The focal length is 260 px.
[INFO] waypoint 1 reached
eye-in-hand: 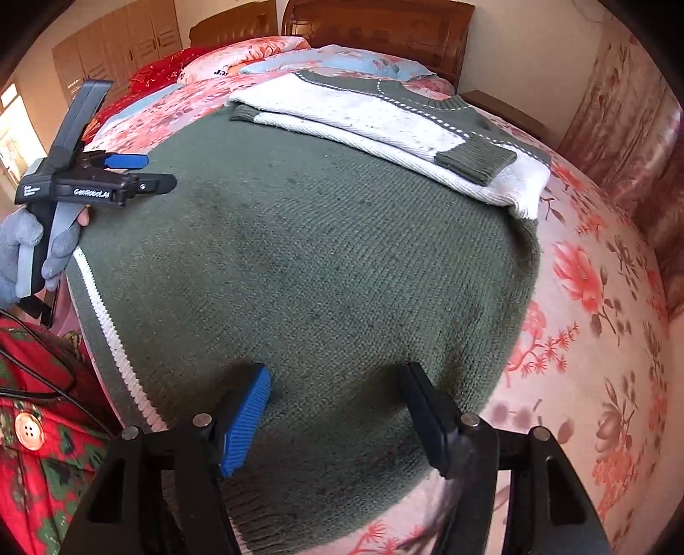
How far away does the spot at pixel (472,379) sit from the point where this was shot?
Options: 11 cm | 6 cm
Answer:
11 cm
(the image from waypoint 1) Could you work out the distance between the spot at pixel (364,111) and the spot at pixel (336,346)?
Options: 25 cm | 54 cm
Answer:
25 cm
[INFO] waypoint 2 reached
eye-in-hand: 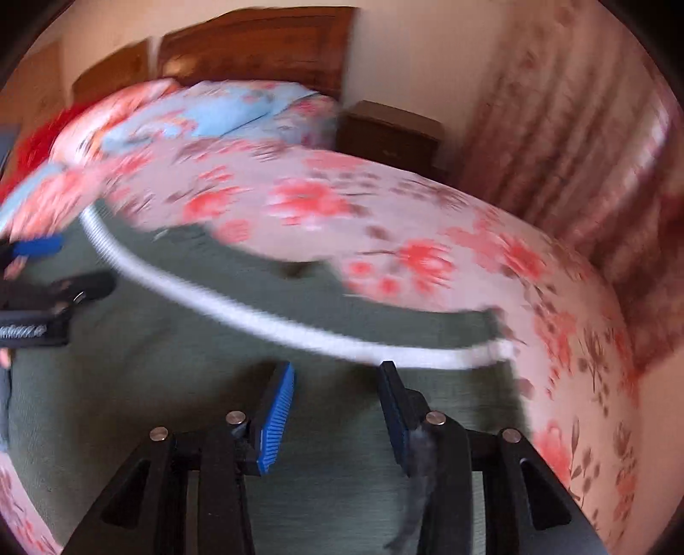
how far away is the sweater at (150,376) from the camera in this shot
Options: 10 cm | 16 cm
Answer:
10 cm
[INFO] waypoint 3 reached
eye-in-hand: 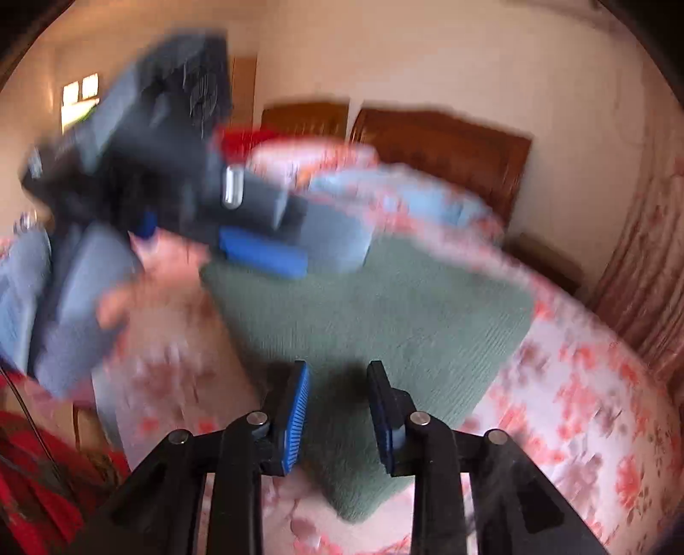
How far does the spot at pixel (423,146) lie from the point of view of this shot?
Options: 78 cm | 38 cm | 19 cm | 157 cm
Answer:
157 cm
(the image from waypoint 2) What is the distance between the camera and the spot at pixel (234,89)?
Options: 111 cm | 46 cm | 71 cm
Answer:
71 cm
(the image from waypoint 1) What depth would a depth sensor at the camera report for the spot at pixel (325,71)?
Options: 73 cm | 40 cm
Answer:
40 cm
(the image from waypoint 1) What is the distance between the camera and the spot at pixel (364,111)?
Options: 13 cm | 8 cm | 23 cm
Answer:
23 cm
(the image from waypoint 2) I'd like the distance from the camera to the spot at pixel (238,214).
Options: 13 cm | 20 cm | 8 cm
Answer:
20 cm
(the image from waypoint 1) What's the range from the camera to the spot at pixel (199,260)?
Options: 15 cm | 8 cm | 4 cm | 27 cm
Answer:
15 cm
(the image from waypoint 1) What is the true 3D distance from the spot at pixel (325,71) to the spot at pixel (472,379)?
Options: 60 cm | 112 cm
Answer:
60 cm
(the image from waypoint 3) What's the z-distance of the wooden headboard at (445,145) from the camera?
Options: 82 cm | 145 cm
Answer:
145 cm
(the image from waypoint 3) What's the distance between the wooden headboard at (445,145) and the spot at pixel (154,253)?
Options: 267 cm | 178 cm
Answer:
178 cm
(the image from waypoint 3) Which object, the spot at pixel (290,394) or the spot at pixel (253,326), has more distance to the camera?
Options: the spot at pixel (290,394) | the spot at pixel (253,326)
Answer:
the spot at pixel (253,326)
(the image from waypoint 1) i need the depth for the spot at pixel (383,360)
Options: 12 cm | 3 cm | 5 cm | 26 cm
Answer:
12 cm
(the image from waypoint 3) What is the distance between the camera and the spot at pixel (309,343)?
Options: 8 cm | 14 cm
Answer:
14 cm
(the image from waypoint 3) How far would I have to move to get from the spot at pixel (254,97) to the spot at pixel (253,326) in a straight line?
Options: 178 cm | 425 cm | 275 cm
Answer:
425 cm
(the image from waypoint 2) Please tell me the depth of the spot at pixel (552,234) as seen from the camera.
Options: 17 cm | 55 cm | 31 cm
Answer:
31 cm
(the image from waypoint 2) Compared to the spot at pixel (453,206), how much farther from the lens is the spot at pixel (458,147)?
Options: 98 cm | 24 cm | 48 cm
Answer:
98 cm
